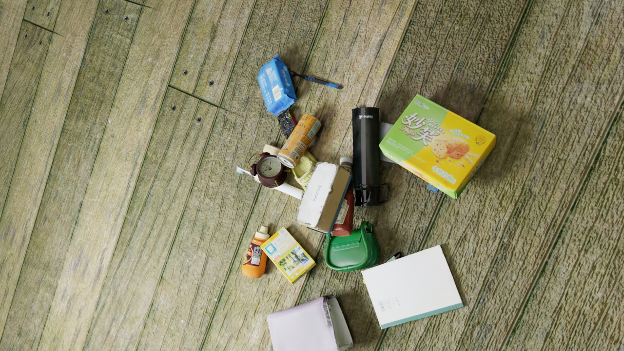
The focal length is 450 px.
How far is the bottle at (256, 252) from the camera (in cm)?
128.6
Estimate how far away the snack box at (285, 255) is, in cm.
123.0
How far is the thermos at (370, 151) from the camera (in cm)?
111.7
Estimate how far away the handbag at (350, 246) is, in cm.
113.9
